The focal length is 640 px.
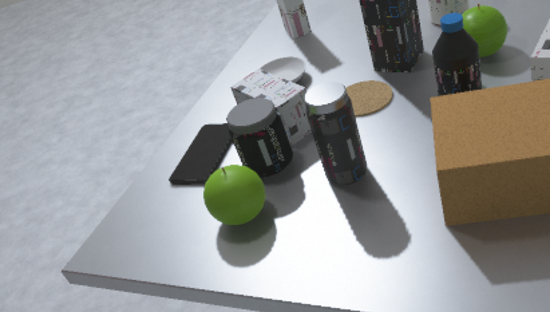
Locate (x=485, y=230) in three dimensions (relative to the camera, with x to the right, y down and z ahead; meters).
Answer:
(0.255, 0.090, 0.756)

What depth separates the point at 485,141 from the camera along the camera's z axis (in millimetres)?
746

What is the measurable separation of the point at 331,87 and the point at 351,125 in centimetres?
5.5

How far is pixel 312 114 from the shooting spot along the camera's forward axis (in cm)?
84.2

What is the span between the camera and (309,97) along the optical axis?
0.845m

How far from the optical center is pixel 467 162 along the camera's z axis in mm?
726

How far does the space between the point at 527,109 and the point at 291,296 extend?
369mm

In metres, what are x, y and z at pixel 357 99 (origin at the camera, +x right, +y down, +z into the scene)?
(0.136, -0.092, 1.056)

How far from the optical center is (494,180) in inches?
28.61

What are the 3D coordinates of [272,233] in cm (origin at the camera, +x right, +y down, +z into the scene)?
(-0.3, 10.5, 86.5)

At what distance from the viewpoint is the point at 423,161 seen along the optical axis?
89.2 cm

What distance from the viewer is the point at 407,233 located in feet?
2.595

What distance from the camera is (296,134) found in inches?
39.74

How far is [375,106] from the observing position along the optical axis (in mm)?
1027
